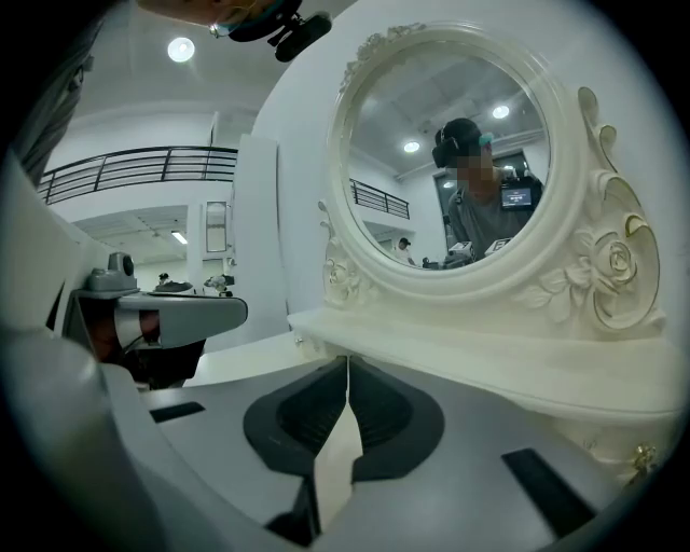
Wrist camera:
3D dist pixel (374, 130) to pixel (250, 140) ... 938 mm
3D distance between pixel (244, 173) and pixel (313, 384) ... 1102 mm
pixel (387, 328) distance from pixel (478, 252) ... 202 mm
pixel (478, 252)/pixel (387, 328) closer to camera ... pixel (478, 252)
depth at pixel (250, 140) ... 753 mm
pixel (244, 173) z distance from camera ... 750 mm
which farther pixel (374, 130) vs pixel (339, 160) ... pixel (339, 160)
